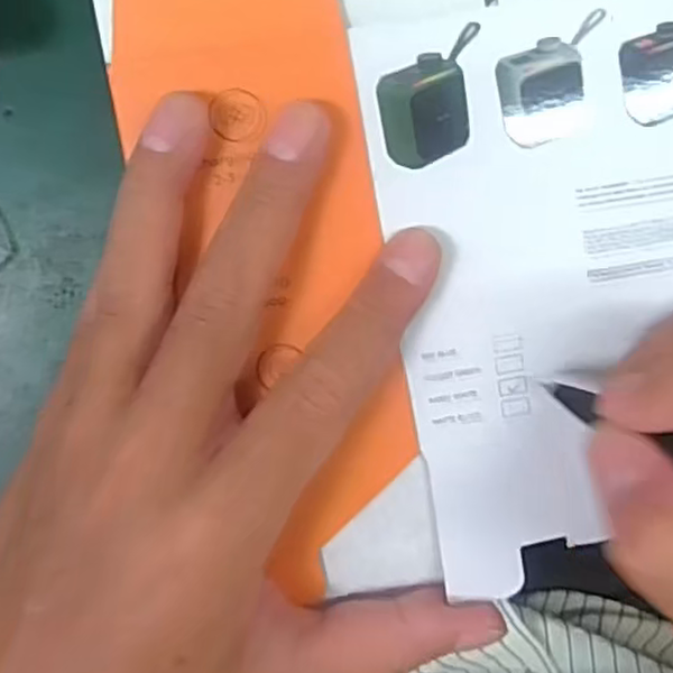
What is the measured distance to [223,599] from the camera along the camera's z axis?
0.181 meters

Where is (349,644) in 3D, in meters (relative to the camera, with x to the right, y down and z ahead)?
(0.005, 0.076, 0.204)

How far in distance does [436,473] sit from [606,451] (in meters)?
0.050

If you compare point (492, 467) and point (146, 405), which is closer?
point (146, 405)

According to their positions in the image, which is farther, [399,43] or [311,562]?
[311,562]

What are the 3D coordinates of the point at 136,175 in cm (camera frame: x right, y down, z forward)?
(-4.6, -3.8, 17.4)

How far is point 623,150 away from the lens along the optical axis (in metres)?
0.182

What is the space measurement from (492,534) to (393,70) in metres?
0.125

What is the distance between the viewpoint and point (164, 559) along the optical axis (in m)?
0.175

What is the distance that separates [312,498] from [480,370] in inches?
2.15

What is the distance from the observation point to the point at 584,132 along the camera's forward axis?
181mm

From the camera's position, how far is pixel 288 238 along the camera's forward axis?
0.582 ft

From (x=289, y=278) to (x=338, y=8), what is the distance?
0.069 metres

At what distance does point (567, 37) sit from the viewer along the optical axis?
0.578 ft

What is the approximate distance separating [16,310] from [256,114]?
9.1cm

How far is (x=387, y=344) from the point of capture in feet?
0.588

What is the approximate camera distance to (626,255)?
18.8 centimetres

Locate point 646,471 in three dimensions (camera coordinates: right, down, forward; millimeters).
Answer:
(66, 27, 158)

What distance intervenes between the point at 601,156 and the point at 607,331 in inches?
1.81

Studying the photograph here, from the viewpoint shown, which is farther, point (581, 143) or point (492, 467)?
point (492, 467)

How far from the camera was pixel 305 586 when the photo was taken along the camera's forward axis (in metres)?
0.210
